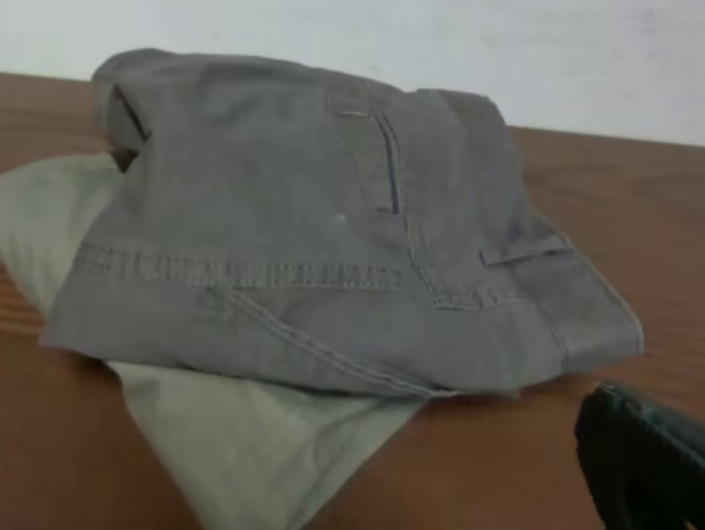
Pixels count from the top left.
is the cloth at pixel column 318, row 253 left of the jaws no
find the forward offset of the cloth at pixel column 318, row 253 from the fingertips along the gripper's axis 15.0 centimeters
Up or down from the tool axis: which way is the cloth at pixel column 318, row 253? down
